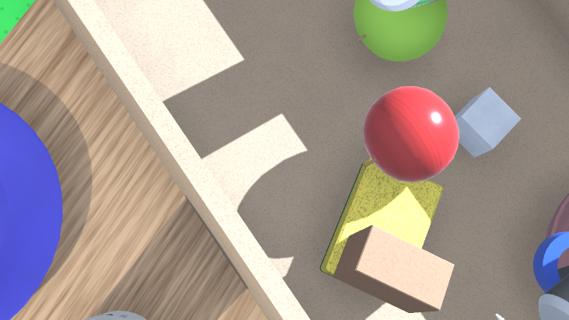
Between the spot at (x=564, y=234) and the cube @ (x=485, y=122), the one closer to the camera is the spot at (x=564, y=234).
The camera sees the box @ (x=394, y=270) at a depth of 41.2 cm.
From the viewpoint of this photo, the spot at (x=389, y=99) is 44.0 cm away.
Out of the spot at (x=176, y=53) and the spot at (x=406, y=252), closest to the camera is the spot at (x=406, y=252).
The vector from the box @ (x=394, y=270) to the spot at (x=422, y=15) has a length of 20.6 cm.
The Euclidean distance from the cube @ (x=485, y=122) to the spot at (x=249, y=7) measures 23.4 cm.
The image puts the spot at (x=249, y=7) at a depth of 53.6 cm.
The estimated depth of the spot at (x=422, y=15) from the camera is 46.8 cm.
